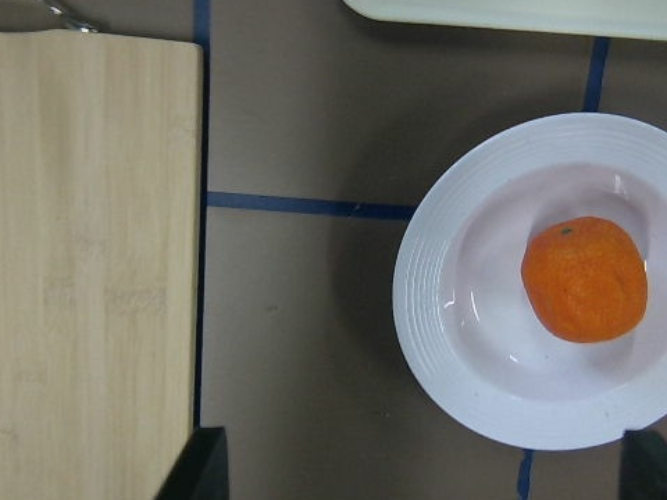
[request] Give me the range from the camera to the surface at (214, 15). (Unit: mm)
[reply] ~378 mm
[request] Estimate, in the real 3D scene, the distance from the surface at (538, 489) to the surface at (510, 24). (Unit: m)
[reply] ~0.327 m
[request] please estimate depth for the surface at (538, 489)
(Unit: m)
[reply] ~0.471 m
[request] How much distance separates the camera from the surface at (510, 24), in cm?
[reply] ~37.1 cm
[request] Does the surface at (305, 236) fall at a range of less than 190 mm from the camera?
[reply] no
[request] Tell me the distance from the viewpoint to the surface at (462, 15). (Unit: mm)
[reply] ~372 mm
